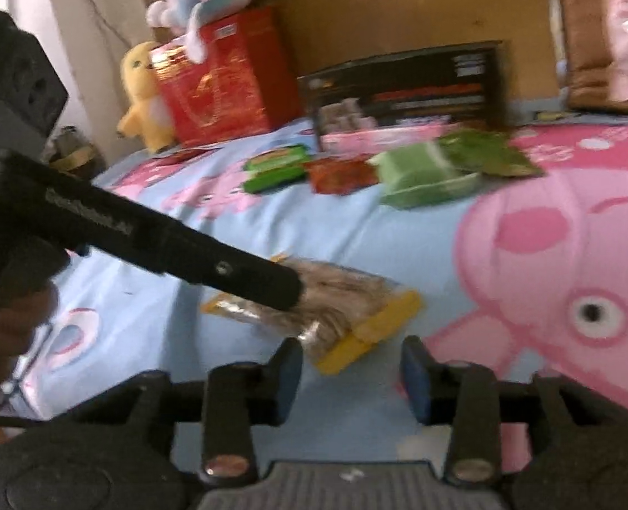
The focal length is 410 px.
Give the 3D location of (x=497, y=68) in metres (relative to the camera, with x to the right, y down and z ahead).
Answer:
(0.148, -0.155, 0.292)

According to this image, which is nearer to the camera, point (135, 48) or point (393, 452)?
point (393, 452)

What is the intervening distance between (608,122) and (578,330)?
0.279 meters

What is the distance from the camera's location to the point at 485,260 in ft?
0.635

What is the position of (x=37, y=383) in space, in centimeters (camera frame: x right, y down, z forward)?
(-18.9, 8.6, 22.5)

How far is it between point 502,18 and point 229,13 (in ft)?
1.289

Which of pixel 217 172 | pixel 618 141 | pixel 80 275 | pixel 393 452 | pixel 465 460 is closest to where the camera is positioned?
pixel 465 460

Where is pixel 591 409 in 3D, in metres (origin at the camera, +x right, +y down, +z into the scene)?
(0.054, 0.031, 0.064)

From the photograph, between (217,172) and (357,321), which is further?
(217,172)

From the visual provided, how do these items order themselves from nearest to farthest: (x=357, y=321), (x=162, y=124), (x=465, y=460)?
(x=465, y=460)
(x=357, y=321)
(x=162, y=124)

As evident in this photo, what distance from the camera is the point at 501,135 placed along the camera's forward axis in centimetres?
29.6

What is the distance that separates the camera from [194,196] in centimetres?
41.1

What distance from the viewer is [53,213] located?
12.6cm

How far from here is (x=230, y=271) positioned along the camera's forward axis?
143 mm

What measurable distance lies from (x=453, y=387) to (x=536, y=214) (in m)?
0.161

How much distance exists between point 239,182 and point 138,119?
43.6 centimetres

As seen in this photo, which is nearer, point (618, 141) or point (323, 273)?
point (323, 273)

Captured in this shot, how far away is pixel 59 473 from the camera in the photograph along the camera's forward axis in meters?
0.048

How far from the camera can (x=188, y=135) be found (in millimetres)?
685

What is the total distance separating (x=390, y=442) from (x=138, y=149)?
3.147 ft

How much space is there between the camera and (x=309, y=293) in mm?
173

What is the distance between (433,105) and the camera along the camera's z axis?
0.335 meters

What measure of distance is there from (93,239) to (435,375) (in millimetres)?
119
